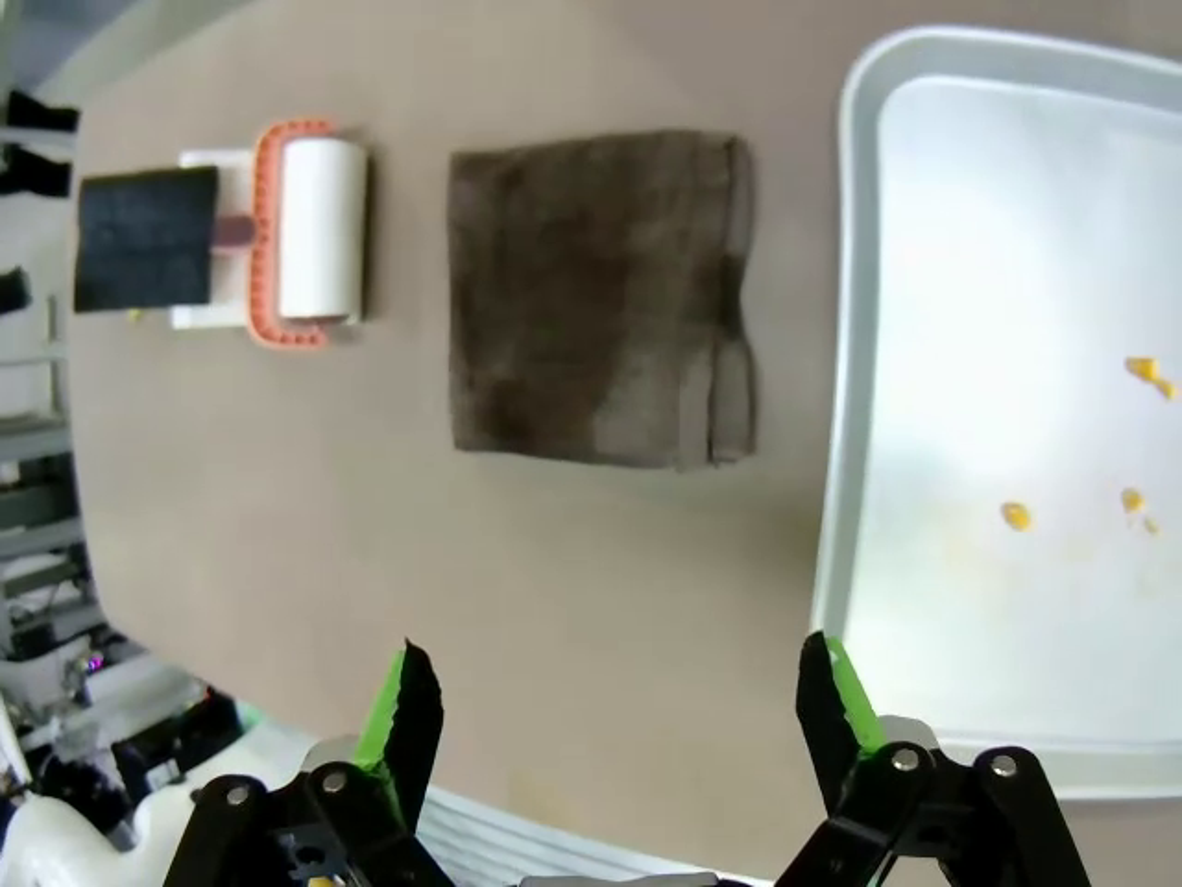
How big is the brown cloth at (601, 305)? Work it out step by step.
Real span ~ 16.3 cm
Edges: (601, 137), (601, 462)
Apparent span = 462 - 137 = 325 px
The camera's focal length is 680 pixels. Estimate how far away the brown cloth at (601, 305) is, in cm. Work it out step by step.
Depth = focal length * real span / apparent span = 680 * 16.3 / 325 = 34.1 cm
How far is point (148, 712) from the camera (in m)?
1.76
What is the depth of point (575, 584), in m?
0.37
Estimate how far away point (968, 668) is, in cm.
28.8
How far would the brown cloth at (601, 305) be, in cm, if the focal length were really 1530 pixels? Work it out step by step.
Depth = focal length * real span / apparent span = 1530 * 16.3 / 325 = 76.7 cm
